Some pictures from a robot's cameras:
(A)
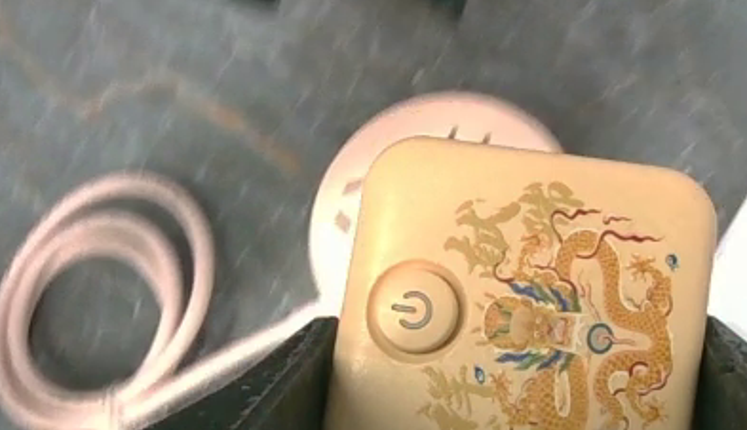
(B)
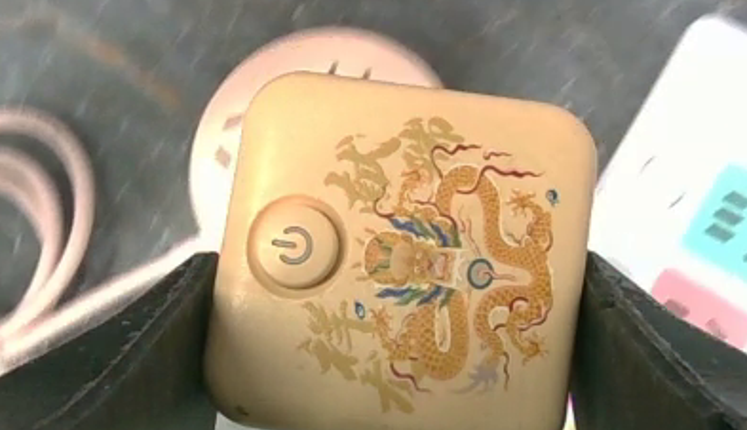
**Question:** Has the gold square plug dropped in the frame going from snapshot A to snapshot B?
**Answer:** no

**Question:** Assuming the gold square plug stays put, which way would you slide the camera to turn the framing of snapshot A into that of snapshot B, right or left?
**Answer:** right

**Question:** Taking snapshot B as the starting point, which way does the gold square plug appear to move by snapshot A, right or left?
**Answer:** right

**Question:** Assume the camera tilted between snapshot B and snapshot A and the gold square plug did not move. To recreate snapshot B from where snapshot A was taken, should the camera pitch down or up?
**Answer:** down

